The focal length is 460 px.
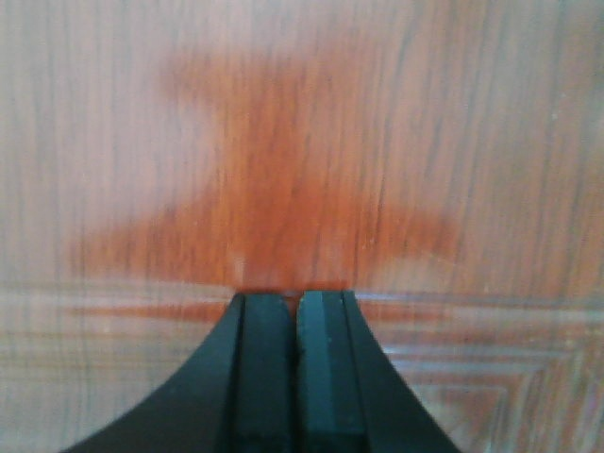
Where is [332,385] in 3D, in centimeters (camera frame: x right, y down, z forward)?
(0.7, 3.0, 7.8)

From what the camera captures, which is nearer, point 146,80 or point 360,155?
point 146,80

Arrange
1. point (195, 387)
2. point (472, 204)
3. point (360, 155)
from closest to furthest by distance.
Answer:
1. point (195, 387)
2. point (472, 204)
3. point (360, 155)

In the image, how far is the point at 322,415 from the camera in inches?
2.88

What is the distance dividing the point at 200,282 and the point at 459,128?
85 mm

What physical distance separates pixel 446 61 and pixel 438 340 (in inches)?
2.95

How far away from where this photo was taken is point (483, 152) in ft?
0.463

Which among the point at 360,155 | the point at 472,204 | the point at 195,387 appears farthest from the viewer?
the point at 360,155

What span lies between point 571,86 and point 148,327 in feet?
0.399

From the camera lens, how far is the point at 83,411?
12.8cm

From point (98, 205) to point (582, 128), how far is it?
121 mm

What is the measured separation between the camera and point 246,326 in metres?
0.100

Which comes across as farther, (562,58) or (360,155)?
(360,155)

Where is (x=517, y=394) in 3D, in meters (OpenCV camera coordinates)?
(0.066, 0.055, 0.136)

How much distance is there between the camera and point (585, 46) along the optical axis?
0.108 meters

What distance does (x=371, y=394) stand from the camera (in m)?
0.074

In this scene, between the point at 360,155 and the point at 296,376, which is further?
the point at 360,155

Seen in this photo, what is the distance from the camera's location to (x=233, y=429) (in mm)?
69

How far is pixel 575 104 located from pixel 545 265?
41 mm

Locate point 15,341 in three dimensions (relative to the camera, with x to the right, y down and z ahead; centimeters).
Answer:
(-7.4, 3.6, 12.6)

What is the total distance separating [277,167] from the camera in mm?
115

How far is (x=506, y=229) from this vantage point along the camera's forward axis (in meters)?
0.116

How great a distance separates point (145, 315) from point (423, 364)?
7.6 cm
